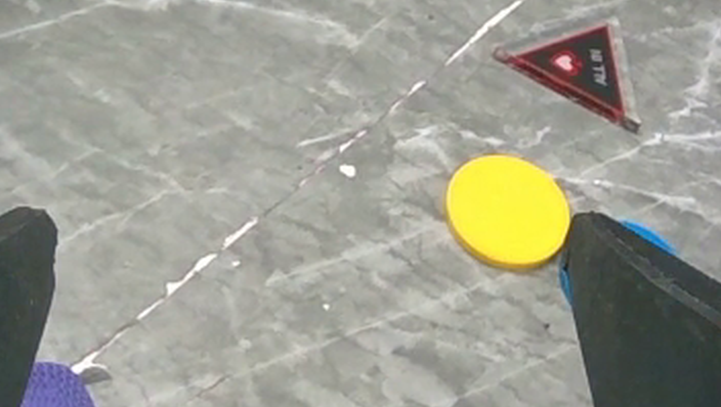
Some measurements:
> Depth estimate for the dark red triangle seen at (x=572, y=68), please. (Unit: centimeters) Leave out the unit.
40.4
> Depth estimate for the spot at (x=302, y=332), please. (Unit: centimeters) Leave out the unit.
32.0
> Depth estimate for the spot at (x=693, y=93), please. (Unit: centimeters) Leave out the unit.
41.2
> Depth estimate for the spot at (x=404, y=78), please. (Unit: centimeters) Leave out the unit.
39.1
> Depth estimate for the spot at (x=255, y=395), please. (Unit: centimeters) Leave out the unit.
30.5
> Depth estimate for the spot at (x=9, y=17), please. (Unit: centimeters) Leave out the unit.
37.5
